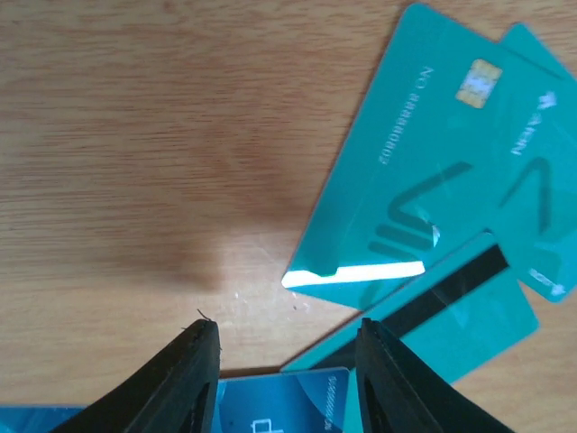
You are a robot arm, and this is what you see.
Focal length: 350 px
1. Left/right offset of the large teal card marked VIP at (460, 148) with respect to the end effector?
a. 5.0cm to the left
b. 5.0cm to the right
b. 5.0cm to the right
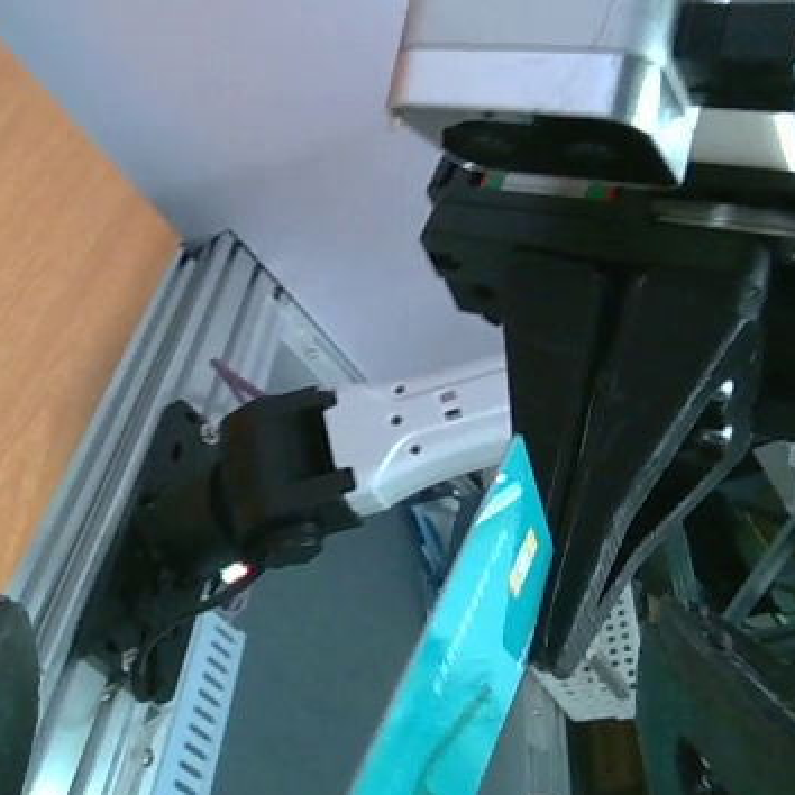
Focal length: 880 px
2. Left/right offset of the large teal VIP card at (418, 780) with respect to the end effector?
1.2cm to the right
